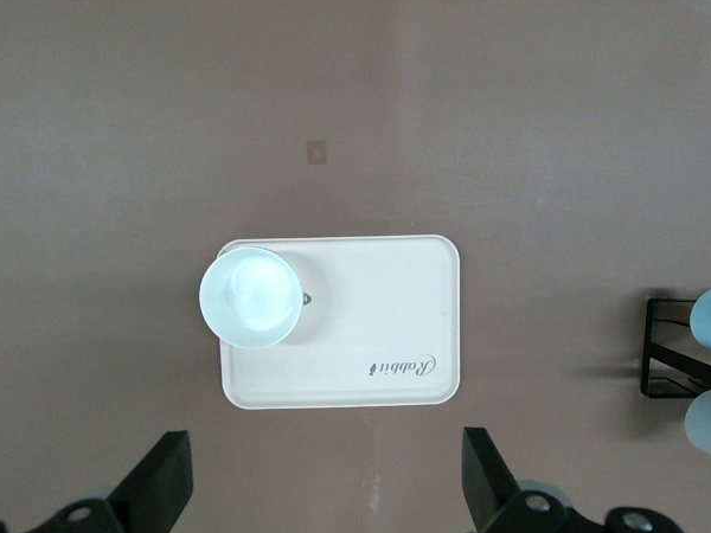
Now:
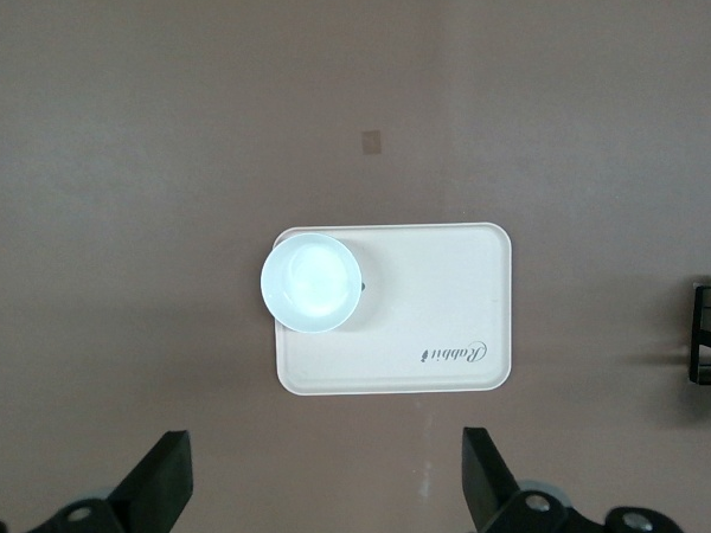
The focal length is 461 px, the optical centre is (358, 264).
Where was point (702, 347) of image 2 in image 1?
[652, 360]
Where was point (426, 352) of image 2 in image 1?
[373, 365]
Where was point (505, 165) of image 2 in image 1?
[454, 175]
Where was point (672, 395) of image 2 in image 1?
[623, 407]
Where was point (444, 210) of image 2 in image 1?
[392, 221]
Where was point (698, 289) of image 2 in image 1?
[650, 302]
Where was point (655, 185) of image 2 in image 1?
[607, 196]
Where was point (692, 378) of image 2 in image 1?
[643, 391]
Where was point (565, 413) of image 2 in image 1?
[516, 427]
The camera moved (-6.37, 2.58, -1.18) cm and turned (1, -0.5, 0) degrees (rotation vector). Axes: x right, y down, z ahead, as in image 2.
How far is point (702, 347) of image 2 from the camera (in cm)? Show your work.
Same point in image 1: (652, 360)
Lens distortion: small
Without the rotation = (652, 360) rotated by (-1, 0.5, 0) degrees = (659, 369)
Shift in x = 659 - 702 = -43 px
Pixels from centre = 659 - 358 = 301 px
Depth = (focal length × move right - pixels from centre × move ahead) / shift = (461 × (-6.37) - 301 × (-1.18)) / (-43) = (-2936.57 - (-355.18)) / (-43) = -2581.39 / (-43) = 60.0 cm
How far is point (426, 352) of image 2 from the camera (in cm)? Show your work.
Same point in image 1: (373, 365)
Lens distortion: small
Without the rotation = (373, 365) rotated by (-1, 0.5, 0) degrees = (377, 373)
Shift in x = 377 - 426 = -49 px
Pixels from centre = 377 - 358 = 19 px
Depth = (focal length × move right - pixels from centre × move ahead) / shift = (461 × (-6.37) - 19 × (-1.18)) / (-49) = (-2936.57 - (-22.42)) / (-49) = -2914.15 / (-49) = 59.5 cm
